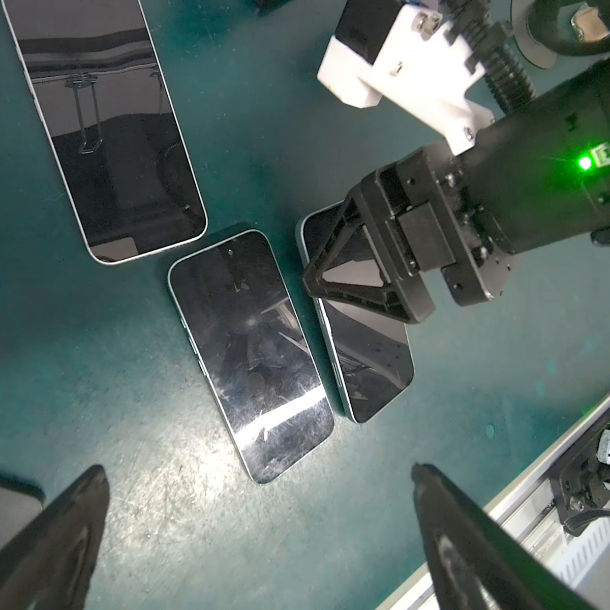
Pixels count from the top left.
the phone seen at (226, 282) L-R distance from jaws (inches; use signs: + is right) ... -0.7
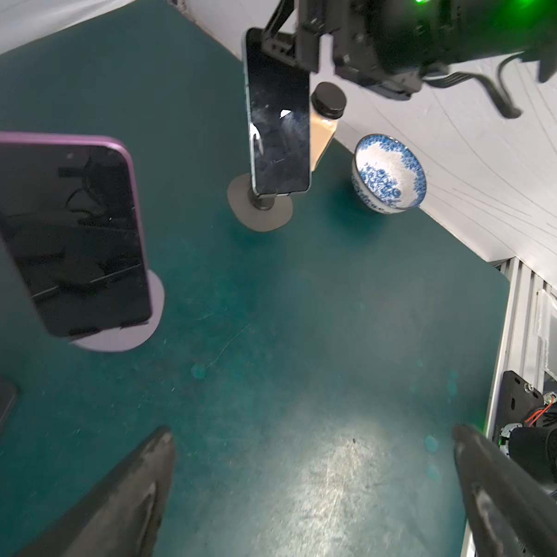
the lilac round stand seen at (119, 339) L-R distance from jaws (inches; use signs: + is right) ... -7.1
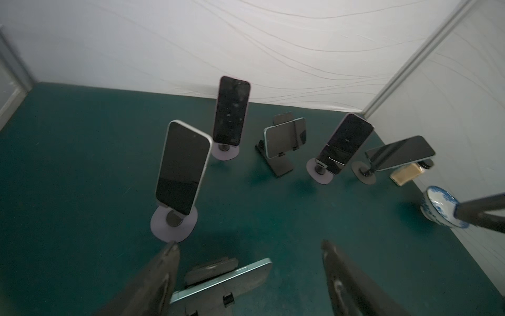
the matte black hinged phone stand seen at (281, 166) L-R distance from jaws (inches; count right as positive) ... +3.7
